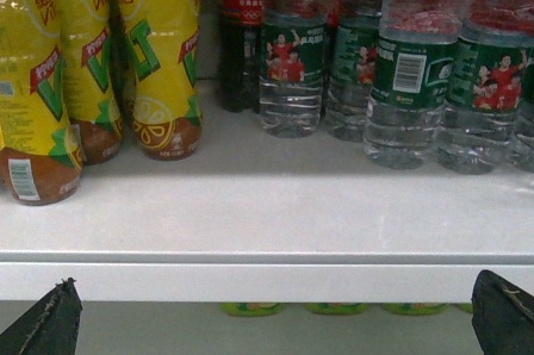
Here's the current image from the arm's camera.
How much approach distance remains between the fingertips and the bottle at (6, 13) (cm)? 24.9 centimetres.
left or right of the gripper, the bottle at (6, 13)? Left.
